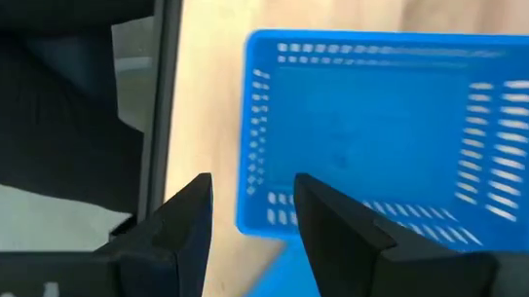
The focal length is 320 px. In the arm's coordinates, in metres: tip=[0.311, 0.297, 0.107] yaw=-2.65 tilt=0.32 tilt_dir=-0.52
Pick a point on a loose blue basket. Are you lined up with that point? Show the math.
Loose blue basket: at (386, 129)
Going straight down, the gripper lands at: (271, 143)
Error right in the picture ≈ 0.076 m
Error up in the picture ≈ 0.010 m
Picture right, in the arm's axes = (cos(yaw), sin(yaw)) = (cos(-2.65), sin(-2.65)) = (-0.882, -0.472)
Picture up, in the arm's axes = (-sin(yaw), cos(yaw)) = (0.472, -0.882)
Move = error right × picture right + error up × picture up = 0.076 × (-0.882, -0.472) + 0.010 × (0.472, -0.882) = (-0.062, -0.045) m
Target = tip + move = (0.311, 0.297) + (-0.062, -0.045) = (0.249, 0.252) m
Distance to move = √((-0.062)² + (-0.045)²) = 0.077 m
Lined up (within 0.02 m)? 0.077 ≥ 0.02, so no
